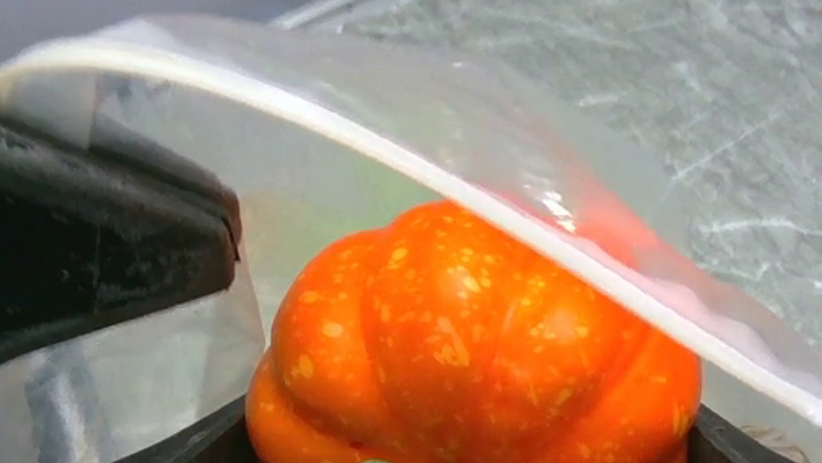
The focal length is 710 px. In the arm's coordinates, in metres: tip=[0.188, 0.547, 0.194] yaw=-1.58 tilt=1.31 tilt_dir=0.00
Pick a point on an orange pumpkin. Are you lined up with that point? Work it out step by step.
Orange pumpkin: pixel (474, 403)
Where the gripper would land if lowered straight down: (472, 406)
Gap right in the picture: about 0.005 m
Gap up in the picture: about -0.015 m
Picture right, in the arm's axes = (cos(yaw), sin(yaw)) = (cos(-1.58), sin(-1.58)) = (-0.009, -1.000)
Picture up, in the arm's axes = (-sin(yaw), cos(yaw)) = (1.000, -0.009)
Move = gap right * picture right + gap up * picture up = 0.005 * (-0.009, -1.000) + (-0.015) * (1.000, -0.009) = (-0.015, -0.005) m
Goal = tip + move = (0.188, 0.547) + (-0.015, -0.005) = (0.173, 0.542) m
Distance to move = sqrt((-0.015)^2 + (-0.005)^2) = 0.016 m
Lined up (within 0.02 m)? 0.016 < 0.02, so yes
